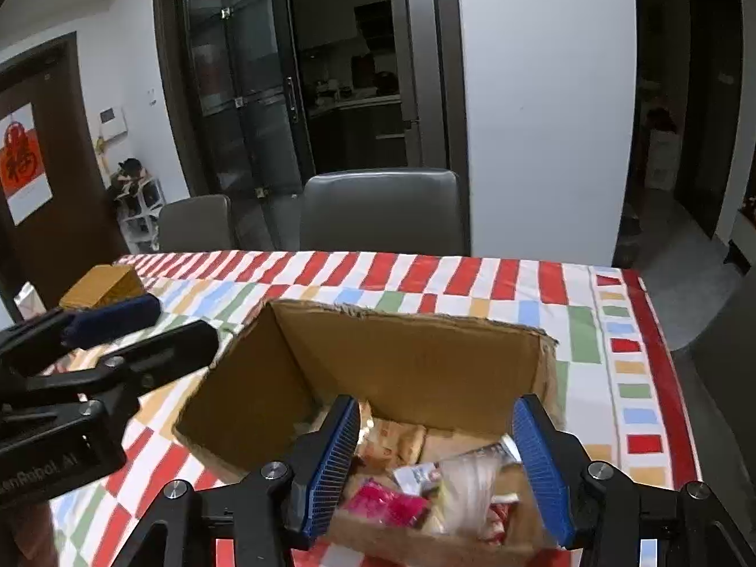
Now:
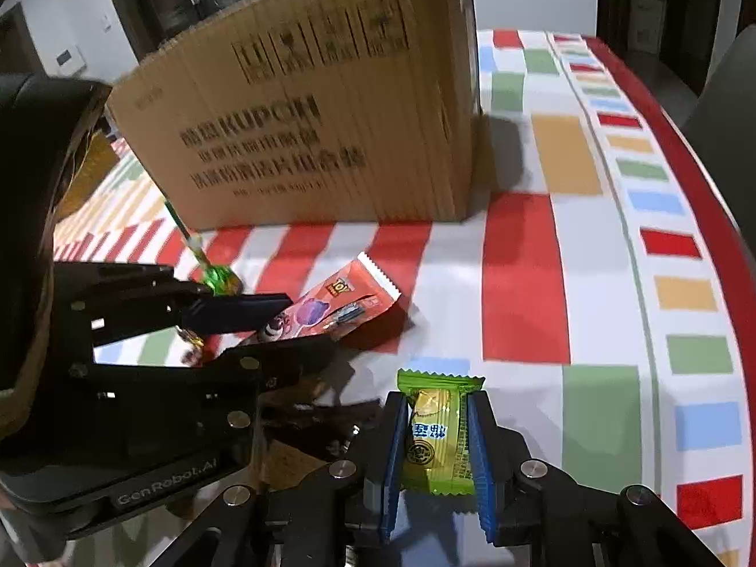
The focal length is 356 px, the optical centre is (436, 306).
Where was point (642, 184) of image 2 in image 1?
hidden
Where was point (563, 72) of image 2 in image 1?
[604, 358]
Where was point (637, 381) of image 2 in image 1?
out of view
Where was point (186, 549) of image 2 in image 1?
on the gripper
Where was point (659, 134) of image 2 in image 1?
[675, 454]
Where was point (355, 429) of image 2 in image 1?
out of view
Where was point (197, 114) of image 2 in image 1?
hidden
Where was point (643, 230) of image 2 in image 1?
out of view
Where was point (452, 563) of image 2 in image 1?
out of view
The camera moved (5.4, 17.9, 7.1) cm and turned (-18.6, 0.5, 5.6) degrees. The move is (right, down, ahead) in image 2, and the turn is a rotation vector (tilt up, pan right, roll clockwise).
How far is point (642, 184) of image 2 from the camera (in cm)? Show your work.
In image 1: hidden, so can't triangulate
Depth ≈ 20.5 cm
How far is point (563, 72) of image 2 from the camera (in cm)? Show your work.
In image 1: (604, 358)
Lens distortion: too large to triangulate
Depth ≈ 31.8 cm
